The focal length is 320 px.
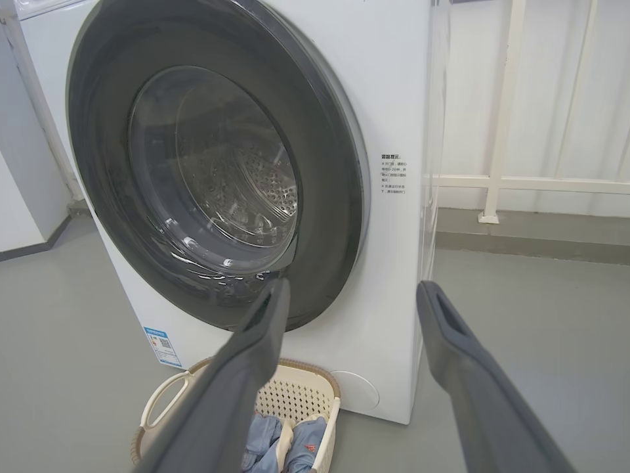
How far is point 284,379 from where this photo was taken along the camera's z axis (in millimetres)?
570

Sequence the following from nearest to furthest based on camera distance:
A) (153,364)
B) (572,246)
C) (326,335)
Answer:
1. (326,335)
2. (153,364)
3. (572,246)

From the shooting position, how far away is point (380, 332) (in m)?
0.469

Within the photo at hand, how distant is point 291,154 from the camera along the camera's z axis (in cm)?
38.2

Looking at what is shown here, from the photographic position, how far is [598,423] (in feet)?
1.683

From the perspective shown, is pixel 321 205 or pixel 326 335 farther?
pixel 326 335

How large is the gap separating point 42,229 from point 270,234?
137.8 centimetres

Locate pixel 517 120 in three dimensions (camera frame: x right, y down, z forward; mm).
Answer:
(649, -372, 978)

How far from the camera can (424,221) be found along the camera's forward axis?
0.399m

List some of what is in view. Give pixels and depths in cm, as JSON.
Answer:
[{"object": "white railing", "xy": [579, 183], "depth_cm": 95.2}, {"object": "door", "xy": [117, 197], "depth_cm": 53.4}]

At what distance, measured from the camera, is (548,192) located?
43.67 inches

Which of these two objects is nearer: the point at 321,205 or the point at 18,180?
the point at 321,205

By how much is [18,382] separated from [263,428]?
650 mm

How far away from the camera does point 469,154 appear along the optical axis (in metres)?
1.069

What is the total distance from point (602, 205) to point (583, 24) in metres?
0.614

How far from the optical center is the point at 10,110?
4.471ft

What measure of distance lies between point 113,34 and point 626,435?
970mm

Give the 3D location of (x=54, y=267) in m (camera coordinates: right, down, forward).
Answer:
(-1.025, 0.124, 1.327)
